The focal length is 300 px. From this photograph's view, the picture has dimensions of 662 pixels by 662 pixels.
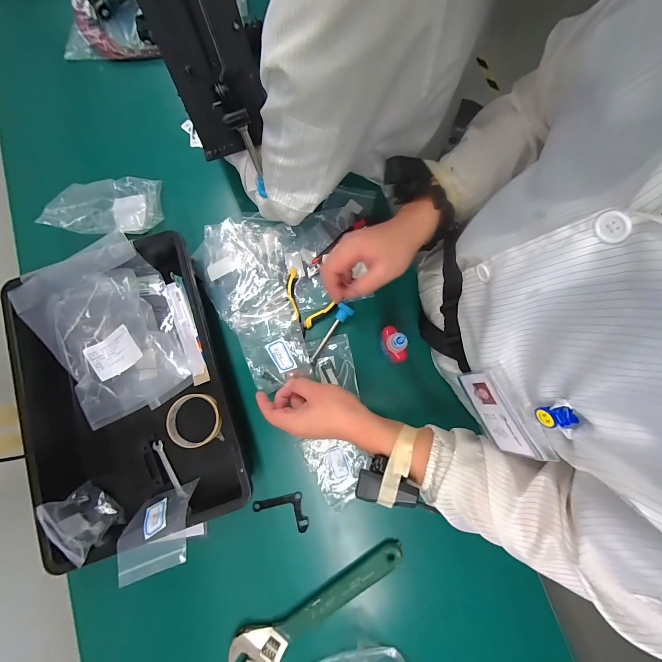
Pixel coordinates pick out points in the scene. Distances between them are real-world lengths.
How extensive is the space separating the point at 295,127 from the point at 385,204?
0.28 metres

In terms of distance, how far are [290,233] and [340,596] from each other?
23.51 inches

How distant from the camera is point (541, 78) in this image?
13.39 inches

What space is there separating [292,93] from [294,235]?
0.845 feet

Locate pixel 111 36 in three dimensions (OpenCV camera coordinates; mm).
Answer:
(-452, -606, 616)

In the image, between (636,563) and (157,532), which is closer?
(636,563)

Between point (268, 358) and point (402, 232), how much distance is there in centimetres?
26.3

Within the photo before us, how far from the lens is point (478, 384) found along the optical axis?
32.9cm

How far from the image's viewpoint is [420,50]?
297 millimetres

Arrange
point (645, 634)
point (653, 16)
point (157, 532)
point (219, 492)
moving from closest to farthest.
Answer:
1. point (653, 16)
2. point (645, 634)
3. point (157, 532)
4. point (219, 492)

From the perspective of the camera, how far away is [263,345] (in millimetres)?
448

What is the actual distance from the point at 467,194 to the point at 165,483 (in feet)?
2.03

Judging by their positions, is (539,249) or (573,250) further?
(539,249)

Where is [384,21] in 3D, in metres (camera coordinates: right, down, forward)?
(0.047, -0.271, 0.262)

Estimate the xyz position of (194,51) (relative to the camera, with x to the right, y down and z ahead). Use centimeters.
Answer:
(-16.5, -33.9, 36.3)

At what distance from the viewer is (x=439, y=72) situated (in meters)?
0.33

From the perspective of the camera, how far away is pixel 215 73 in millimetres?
386

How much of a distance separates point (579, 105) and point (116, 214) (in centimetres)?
66.4

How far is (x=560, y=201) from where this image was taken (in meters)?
0.23

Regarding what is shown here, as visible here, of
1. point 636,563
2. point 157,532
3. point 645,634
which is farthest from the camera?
point 157,532

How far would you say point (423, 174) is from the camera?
389 millimetres

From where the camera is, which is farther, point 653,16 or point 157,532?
point 157,532

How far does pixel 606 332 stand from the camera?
0.20 metres
